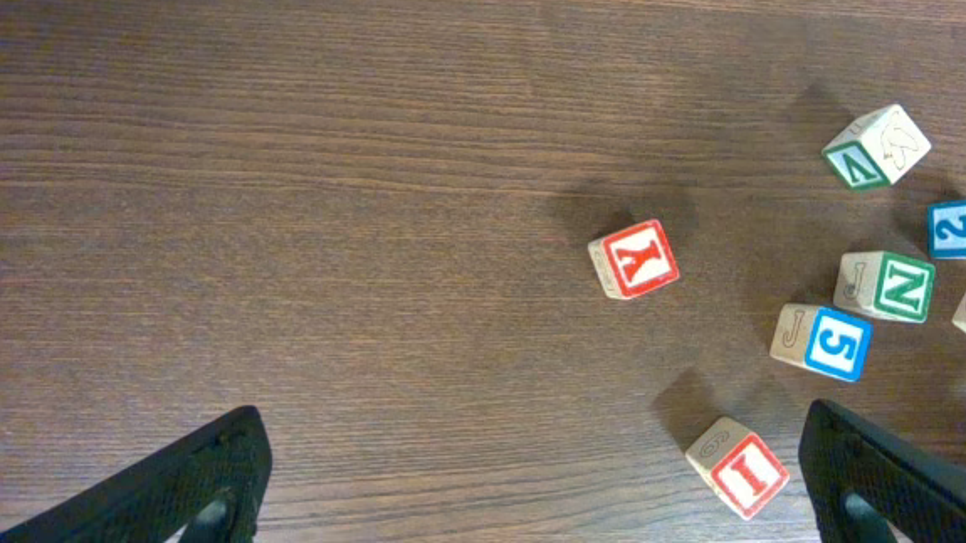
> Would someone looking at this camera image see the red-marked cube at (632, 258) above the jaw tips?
Yes.
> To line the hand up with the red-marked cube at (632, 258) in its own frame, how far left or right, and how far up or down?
4.3 cm right, then 4.5 cm down.
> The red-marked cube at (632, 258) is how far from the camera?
25.1 cm.
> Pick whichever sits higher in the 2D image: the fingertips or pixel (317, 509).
The fingertips.
